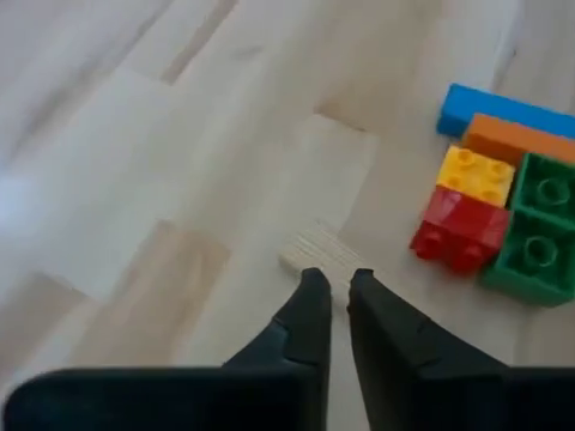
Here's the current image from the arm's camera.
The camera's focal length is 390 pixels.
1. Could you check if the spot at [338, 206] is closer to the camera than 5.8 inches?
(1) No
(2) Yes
1
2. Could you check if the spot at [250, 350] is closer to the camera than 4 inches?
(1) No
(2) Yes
2
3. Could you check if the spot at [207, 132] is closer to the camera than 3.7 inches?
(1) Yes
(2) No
2
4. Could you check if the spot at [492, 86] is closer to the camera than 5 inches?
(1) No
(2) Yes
1
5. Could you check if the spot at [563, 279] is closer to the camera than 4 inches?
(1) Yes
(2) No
2
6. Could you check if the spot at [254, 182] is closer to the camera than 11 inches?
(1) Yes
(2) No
1
